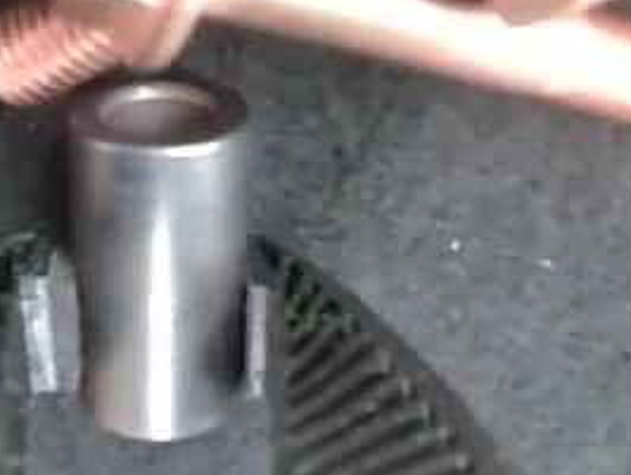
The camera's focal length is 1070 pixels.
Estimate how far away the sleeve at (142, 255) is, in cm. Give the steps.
True span ≈ 1.8 cm
Endpoints: (74, 258), (244, 252)
Span in the image = √((244 − 74)² + (258 − 252)²) = 170 px
Depth = focal length × true span ÷ span in the image = 1070 × 1.8 ÷ 170 = 11.3 cm
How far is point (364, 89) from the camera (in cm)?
11.3
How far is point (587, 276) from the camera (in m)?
0.122
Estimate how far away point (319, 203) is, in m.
0.118
